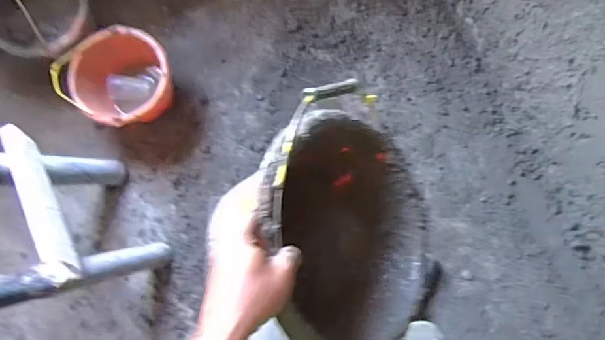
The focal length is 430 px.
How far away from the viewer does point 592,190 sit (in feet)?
3.476

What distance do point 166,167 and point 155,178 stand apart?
0.160ft

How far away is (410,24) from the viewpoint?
137.3 centimetres

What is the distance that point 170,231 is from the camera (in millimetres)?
1406

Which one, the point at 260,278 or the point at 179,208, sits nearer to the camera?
the point at 260,278

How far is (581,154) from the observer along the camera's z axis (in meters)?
1.035

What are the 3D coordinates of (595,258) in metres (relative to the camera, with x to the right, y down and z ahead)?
(0.860, 0.260, 1.220)

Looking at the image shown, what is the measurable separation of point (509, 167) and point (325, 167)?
2.884ft

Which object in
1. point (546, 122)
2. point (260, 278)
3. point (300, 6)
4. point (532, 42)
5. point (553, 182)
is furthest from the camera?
point (300, 6)

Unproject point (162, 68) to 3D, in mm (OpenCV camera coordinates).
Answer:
(-393, -284, 1223)

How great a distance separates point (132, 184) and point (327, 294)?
0.936 m

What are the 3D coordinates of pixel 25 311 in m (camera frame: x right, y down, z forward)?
(-0.875, 0.448, 1.396)

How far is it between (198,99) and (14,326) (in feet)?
3.053

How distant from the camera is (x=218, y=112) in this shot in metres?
1.398

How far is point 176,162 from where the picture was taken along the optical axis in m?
1.383

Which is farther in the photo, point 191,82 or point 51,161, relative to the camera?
point 191,82

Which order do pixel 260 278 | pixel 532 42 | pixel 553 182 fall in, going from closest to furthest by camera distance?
pixel 260 278 < pixel 532 42 < pixel 553 182

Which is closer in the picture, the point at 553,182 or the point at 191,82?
the point at 553,182

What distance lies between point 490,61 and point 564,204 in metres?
0.482

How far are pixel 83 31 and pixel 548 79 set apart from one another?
50.73 inches

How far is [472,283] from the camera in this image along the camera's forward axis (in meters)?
1.278

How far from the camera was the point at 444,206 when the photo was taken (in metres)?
1.309

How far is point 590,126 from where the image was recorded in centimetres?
96.3
